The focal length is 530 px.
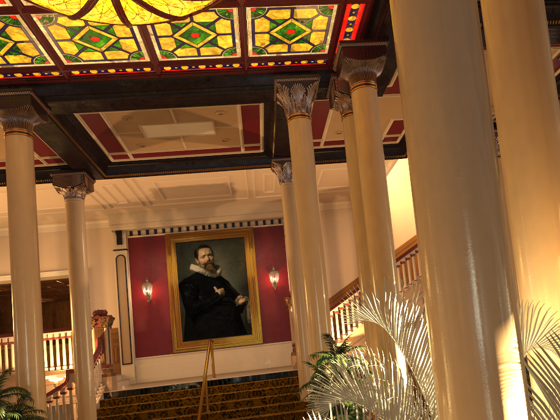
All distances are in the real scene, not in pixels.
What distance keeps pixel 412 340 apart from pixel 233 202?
523 inches

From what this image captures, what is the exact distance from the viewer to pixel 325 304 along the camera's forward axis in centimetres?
744

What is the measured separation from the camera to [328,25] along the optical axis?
24.7ft

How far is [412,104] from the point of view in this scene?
2.16 m

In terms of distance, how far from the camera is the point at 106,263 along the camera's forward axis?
1583cm

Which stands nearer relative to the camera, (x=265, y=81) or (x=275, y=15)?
(x=275, y=15)

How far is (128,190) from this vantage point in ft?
45.0

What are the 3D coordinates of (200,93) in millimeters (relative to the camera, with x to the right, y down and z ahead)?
(-1182, -1700, 8461)

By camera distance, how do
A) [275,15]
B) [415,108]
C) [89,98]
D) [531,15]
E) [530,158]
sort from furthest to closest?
[89,98], [275,15], [531,15], [530,158], [415,108]

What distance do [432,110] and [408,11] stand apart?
0.43 m

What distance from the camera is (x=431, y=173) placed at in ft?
6.70

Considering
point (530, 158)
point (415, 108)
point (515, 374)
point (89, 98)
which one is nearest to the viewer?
point (515, 374)

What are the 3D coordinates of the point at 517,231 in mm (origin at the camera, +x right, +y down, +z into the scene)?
(1348, 113, 2937)

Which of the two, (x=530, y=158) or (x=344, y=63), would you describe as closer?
(x=530, y=158)

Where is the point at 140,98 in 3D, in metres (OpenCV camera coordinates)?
(-2.06, -1.60, 8.43)

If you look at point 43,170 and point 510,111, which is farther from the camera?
point 43,170

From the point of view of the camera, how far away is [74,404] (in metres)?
11.2

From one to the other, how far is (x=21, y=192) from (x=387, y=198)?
4963 mm

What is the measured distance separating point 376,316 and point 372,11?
18.8ft

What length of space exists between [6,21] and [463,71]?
21.4 ft

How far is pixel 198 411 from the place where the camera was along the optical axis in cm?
889

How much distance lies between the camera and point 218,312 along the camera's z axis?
15284mm

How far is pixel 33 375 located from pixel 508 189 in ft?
21.4
